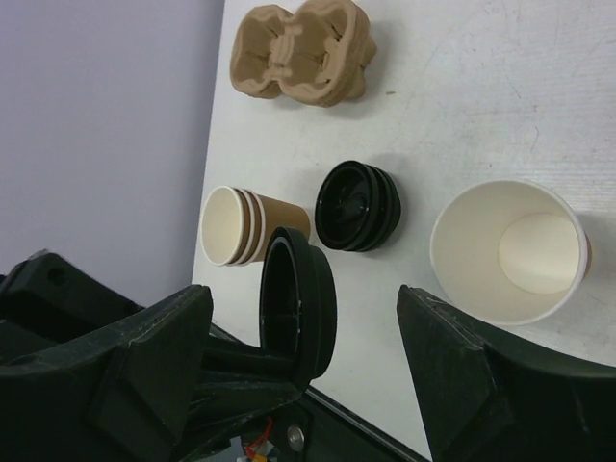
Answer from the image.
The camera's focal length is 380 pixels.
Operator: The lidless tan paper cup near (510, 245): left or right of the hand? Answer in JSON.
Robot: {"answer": "right"}
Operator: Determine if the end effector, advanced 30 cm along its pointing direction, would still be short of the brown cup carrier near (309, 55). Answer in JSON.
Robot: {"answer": true}
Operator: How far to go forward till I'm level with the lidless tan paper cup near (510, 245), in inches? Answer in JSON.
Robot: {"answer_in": 4.0}
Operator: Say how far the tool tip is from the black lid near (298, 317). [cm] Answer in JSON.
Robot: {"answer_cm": 2.8}
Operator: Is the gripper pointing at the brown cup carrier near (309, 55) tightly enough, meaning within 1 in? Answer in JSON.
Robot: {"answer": false}
